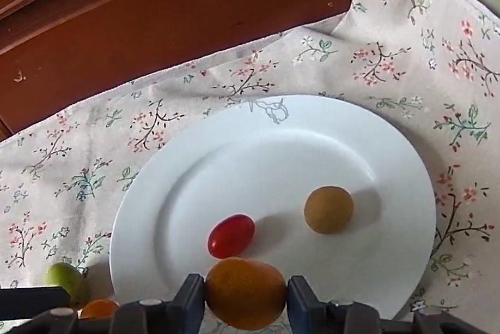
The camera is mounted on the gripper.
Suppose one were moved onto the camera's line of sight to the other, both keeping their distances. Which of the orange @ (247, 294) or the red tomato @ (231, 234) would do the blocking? the orange
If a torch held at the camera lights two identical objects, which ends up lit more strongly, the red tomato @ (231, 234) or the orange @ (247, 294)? the orange
